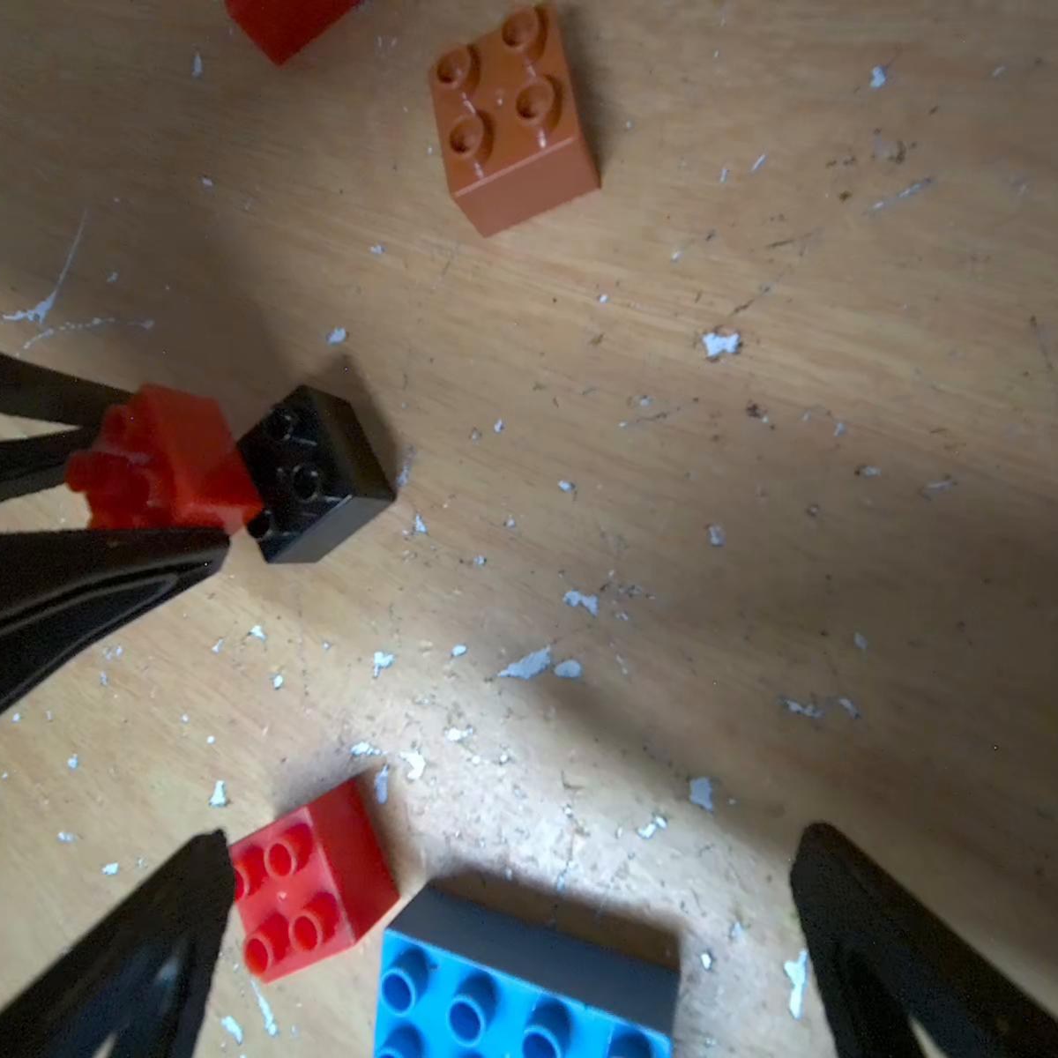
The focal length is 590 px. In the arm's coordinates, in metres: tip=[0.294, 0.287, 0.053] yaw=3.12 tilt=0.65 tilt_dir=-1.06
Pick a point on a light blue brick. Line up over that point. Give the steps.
Light blue brick: pixel (495, 986)
Spot straight below the gripper: (571, 773)
Offset right in the image ≈ -0.012 m
Offset up in the image ≈ -0.037 m
Image right, in the arm's axes = (cos(yaw), sin(yaw)) = (cos(3.12), sin(3.12)) = (-1.000, 0.022)
Image up, in the arm's axes = (-sin(yaw), cos(yaw)) = (-0.022, -1.000)
Move = offset right × image right + offset up × image up = -0.012 × (-1.000, 0.022) + (-0.037) × (-0.022, -1.000) = (0.013, 0.037) m
New position = tip + move = (0.294, 0.287) + (0.013, 0.037) = (0.307, 0.324) m
Length of the move = √(0.013² + 0.037²) = 0.039 m
Lined up before the move (within 0.02 m)? 0.039 ≥ 0.02, so no
